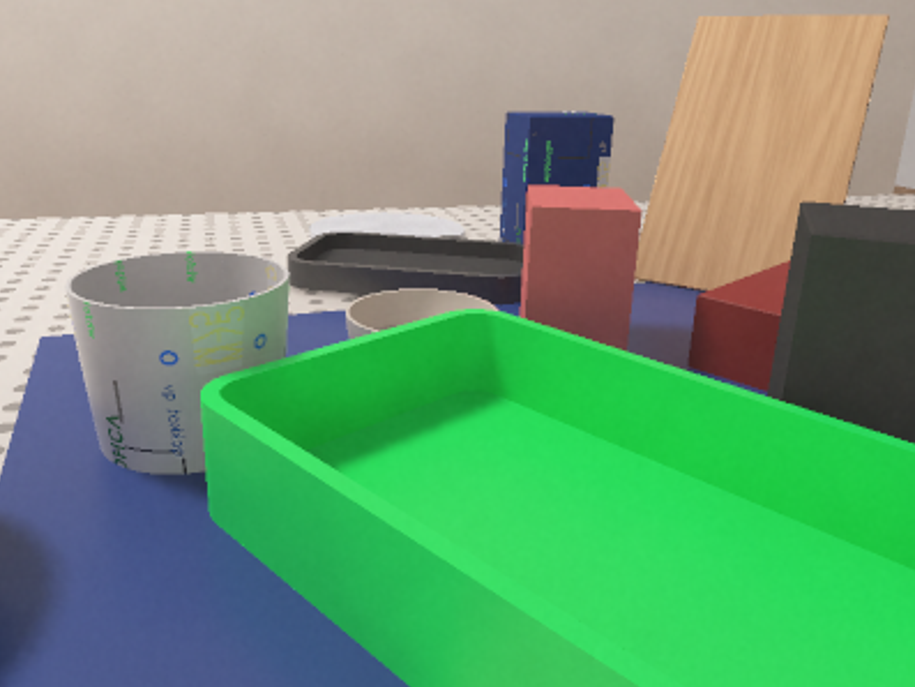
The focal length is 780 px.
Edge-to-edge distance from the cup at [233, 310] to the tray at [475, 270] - 116 millimeters
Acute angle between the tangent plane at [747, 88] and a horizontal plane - 62°
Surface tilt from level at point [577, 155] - 90°
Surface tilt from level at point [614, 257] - 90°
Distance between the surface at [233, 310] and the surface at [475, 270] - 206 millimeters
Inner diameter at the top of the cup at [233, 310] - 55 millimeters
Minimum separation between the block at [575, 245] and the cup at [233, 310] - 90 millimeters
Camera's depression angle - 20°
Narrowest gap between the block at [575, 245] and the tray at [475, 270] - 20 millimeters
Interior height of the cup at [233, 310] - 37 millimeters
